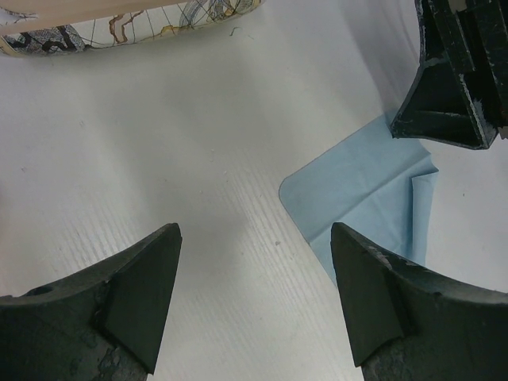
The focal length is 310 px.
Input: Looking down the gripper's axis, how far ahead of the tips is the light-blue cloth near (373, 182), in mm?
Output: about 85 mm
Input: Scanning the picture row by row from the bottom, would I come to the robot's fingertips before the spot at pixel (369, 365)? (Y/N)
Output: N
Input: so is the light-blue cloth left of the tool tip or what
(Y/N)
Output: N
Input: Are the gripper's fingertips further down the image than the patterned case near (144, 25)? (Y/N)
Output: Y
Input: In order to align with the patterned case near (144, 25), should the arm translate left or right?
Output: left
